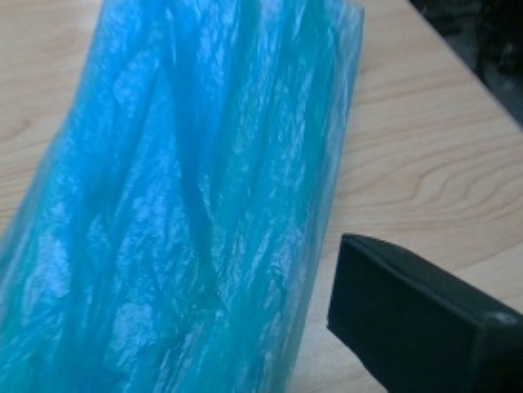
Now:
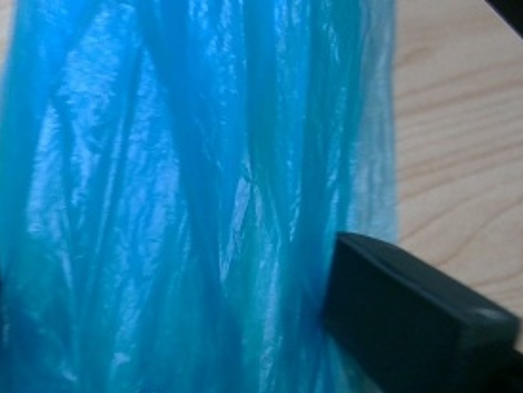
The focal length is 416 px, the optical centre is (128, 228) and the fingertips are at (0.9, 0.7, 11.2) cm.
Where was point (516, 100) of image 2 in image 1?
[437, 96]
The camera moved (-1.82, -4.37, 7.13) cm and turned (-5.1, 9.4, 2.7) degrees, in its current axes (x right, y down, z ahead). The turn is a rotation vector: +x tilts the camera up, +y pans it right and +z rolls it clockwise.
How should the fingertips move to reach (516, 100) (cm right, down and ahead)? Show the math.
Match in image 1: (437, 96)
Lens distortion: small
With the camera's turn undone = (437, 96) rotated by (5.1, -9.4, -2.7) degrees = (343, 57)
Shift in x = 343 - 516 = -173 px
Pixels from centre = 343 - 128 = 215 px
Depth = (focal length · move right - pixels from centre · move ahead) / shift = (416 · (-1.82) - 215 · 7.13) / (-173) = (-757.12 - 1532.95) / (-173) = -2290.07 / (-173) = 13.2 cm
Right of the camera = (x - centre x) · depth / focal length = (516 - 128) · 13.2 / 416 = 12.3 cm
Down from the camera = (y - centre y) · depth / focal length = (100 - 228) · 13.2 / 416 = -4.1 cm
Offset = (right, down, depth) - fingertips = (12.3, -4.1, 13.2) - (0.9, 0.7, 11.2) = (11.4, -4.8, 2.0) cm
Between the fingers? no
